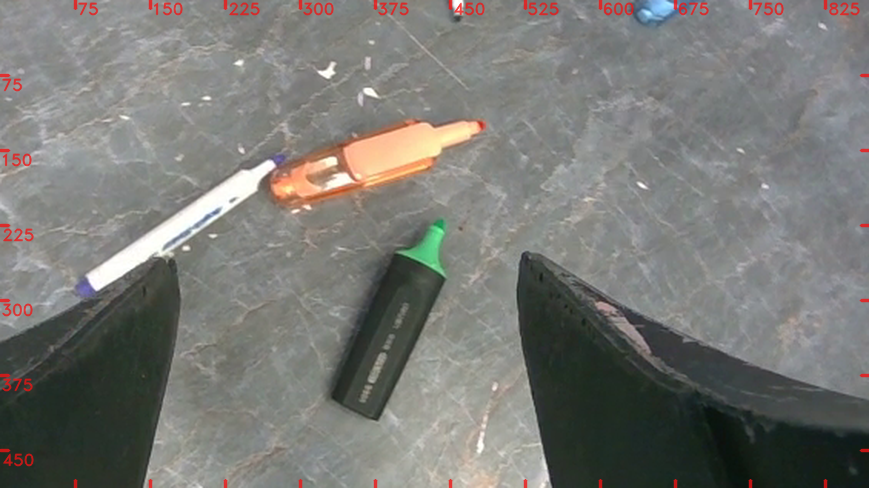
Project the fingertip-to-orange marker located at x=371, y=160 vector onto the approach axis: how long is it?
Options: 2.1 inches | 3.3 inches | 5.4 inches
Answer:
5.4 inches
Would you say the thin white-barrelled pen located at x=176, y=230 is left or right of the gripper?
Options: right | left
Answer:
left
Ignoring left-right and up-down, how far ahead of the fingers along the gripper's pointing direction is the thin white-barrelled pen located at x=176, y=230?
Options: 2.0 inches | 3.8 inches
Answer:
3.8 inches
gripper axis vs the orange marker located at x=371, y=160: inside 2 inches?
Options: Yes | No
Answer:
No
